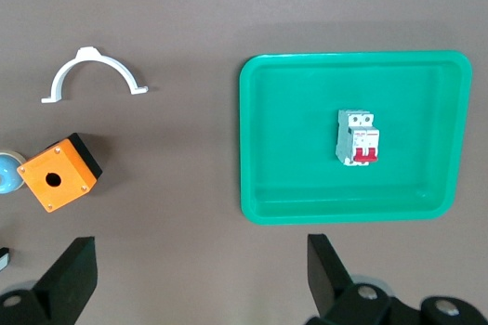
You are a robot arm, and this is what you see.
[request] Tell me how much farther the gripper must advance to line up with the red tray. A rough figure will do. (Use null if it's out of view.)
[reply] null
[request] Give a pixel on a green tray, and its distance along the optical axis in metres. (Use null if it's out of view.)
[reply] (297, 194), 0.58m
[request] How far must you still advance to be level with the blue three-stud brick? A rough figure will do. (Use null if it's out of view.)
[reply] null
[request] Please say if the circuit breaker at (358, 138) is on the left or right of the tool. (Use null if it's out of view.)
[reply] Right.
